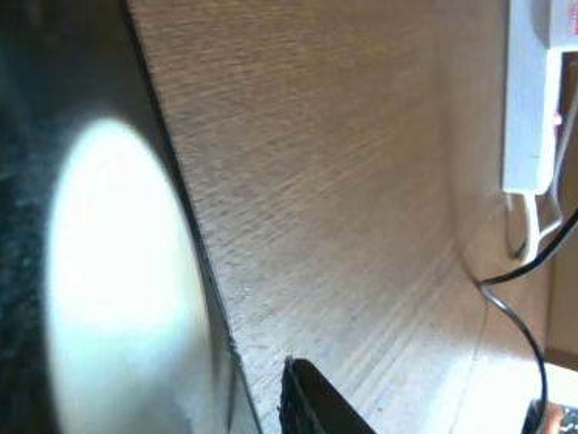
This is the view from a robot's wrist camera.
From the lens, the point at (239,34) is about 12.5 centimetres away.
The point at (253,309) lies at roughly 13.9 centimetres from the camera.
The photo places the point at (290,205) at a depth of 15.0 centimetres.
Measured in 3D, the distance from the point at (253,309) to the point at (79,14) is 8.8 centimetres.
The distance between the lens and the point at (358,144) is 18.5 centimetres.
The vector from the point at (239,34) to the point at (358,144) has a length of 7.3 centimetres.
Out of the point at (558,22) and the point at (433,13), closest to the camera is the point at (433,13).
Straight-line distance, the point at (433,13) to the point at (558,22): 14.2 centimetres.
